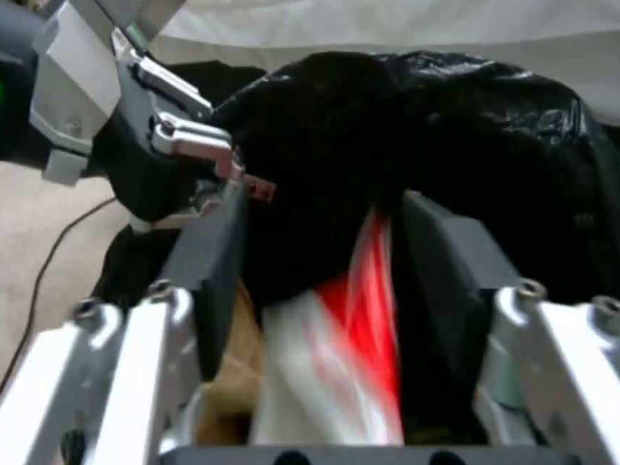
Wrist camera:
1. When you look at this picture and think about how far things are from the camera, which would you say is nearer, the point at [497, 120] or the point at [497, 11]?
The point at [497, 120]
2. When you look at this picture and think about how far things are from the camera, which would you say is nearer, the point at [615, 82] or the point at [519, 100]?
The point at [519, 100]
3. When you look at this picture and think about how far things are from the camera, which would you say is nearer, the point at [576, 155] or the point at [275, 15]?
The point at [576, 155]
4. What's the depth of the point at [595, 147] in this frame, in inches?
5.5 inches
5. Estimate the true distance between the point at [275, 15] and the point at [615, 82]. Answer in inches.
12.7 inches
